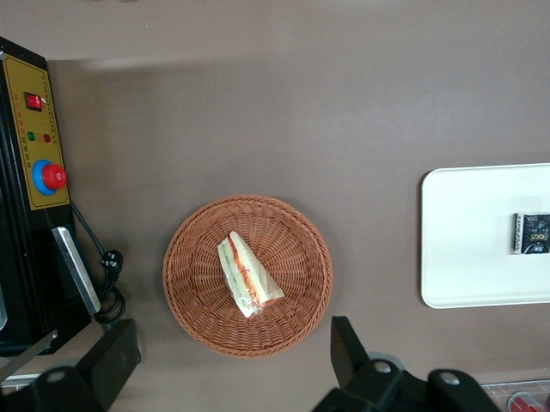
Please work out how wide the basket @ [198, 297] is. Approximately 29.1 centimetres
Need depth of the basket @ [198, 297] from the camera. Approximately 62.1 centimetres
